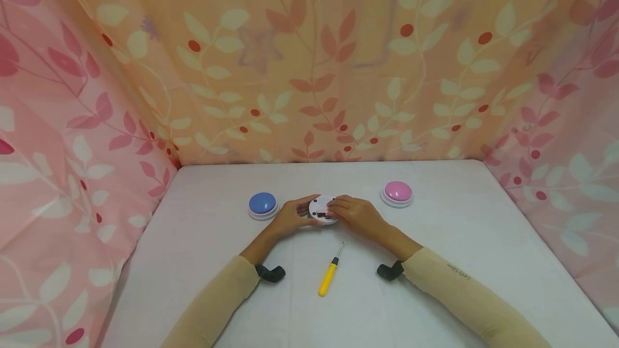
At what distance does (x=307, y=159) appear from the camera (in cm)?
76.5

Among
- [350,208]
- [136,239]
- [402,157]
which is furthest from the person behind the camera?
[402,157]

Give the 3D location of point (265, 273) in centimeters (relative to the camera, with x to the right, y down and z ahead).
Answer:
(-9.5, 23.4, 47.8)

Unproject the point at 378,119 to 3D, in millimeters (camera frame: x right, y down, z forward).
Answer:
(190, -168, 632)

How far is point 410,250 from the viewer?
0.458 m

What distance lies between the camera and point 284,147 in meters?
0.722

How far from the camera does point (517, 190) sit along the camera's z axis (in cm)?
63.0

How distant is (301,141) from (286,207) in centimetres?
24.8

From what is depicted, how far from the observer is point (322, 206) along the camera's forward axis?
1.904 ft

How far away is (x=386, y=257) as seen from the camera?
0.524 meters

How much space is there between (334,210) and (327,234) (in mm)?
90

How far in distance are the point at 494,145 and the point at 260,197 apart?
73.2cm

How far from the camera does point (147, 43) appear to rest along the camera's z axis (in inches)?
18.23

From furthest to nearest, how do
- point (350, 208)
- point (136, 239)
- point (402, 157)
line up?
point (402, 157)
point (136, 239)
point (350, 208)

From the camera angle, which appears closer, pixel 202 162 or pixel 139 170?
pixel 139 170

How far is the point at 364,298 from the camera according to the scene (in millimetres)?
468

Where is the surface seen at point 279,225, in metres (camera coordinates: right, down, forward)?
(-0.072, 0.134, 0.528)

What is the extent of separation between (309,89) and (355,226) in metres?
0.378

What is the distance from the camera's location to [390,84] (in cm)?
54.5

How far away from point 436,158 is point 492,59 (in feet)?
1.100

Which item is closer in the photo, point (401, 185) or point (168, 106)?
point (168, 106)

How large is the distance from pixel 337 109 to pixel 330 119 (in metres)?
0.037
